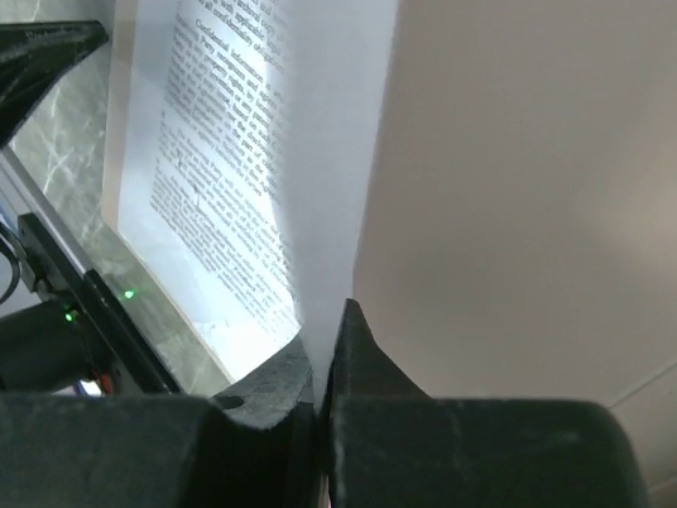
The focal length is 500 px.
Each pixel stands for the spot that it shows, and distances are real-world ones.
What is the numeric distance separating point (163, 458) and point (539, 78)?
106mm

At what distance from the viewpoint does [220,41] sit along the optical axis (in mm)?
176

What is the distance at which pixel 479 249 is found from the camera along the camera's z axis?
0.13 m

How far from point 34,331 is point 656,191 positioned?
35.2 cm

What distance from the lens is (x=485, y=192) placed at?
12.4cm

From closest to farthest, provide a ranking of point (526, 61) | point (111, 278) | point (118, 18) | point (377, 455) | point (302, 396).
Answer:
point (377, 455), point (302, 396), point (526, 61), point (118, 18), point (111, 278)

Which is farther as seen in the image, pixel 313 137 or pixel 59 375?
pixel 59 375

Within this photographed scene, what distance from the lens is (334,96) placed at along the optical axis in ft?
0.50

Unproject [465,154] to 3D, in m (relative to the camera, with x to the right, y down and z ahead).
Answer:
(0.032, -0.025, 0.124)

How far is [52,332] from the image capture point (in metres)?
0.33

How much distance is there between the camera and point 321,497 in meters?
0.07

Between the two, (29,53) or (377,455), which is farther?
(29,53)

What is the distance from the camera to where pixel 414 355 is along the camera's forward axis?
16.0 centimetres

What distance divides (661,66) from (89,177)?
0.29m

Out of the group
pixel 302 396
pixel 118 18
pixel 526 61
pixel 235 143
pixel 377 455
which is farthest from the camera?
pixel 118 18

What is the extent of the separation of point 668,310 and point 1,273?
0.58 meters

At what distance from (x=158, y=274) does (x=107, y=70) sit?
10.6 cm

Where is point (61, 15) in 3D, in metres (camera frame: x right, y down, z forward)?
(-0.142, -0.122, 0.257)

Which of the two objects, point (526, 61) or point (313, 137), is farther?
point (313, 137)

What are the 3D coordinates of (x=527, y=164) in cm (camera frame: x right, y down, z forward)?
(4.4, -2.1, 11.4)

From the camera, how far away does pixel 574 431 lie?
3.2 centimetres

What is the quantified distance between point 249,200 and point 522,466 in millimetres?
173

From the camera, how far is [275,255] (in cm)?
19.4
